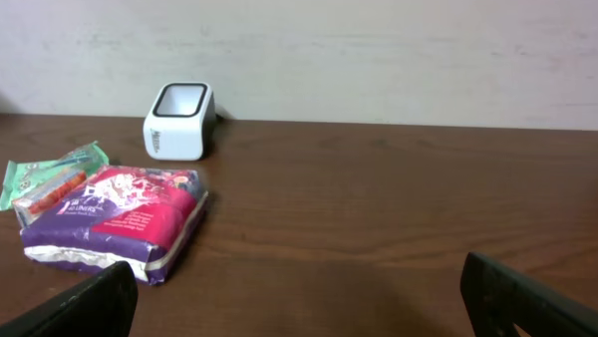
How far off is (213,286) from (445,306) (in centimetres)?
20.2

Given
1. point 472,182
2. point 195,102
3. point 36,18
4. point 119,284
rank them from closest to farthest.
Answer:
point 119,284 < point 472,182 < point 195,102 < point 36,18

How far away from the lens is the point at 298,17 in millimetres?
518

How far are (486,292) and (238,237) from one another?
0.945ft

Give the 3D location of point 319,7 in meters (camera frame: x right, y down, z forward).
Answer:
(0.032, -0.254, 0.509)

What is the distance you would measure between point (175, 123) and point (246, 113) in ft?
0.579

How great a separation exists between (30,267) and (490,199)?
20.23 inches

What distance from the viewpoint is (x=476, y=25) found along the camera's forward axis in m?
0.510

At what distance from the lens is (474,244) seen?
1.108 feet

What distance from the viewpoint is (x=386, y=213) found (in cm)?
38.1

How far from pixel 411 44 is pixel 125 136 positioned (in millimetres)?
509

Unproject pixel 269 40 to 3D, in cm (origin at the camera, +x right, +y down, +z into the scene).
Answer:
(-4.9, -21.4, 53.9)

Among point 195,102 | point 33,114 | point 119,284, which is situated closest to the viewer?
point 119,284

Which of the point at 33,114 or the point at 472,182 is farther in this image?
the point at 33,114

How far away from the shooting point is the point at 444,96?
0.570m

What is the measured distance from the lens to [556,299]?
0.067 m

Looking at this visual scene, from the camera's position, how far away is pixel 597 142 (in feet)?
1.779

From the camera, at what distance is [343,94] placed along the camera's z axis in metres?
0.580

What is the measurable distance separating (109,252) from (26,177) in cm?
20.9

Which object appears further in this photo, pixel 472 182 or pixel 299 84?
pixel 299 84

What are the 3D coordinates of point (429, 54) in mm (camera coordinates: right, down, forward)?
(215, -188, 536)

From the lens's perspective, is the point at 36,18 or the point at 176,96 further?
the point at 36,18

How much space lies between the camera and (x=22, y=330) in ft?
0.196
